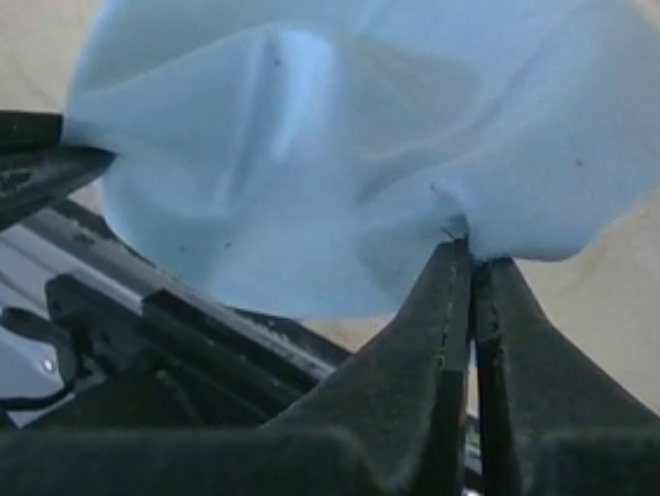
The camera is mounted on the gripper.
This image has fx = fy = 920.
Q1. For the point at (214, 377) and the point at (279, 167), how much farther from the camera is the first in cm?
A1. 25.2 cm

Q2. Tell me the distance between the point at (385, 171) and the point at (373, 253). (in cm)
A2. 1.4 cm

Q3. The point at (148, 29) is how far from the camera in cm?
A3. 17.6 cm

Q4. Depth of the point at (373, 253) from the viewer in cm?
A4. 15.6 cm

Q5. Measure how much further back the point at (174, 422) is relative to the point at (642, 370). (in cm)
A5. 16.4 cm

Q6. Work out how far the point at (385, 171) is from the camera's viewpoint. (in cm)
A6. 15.3 cm

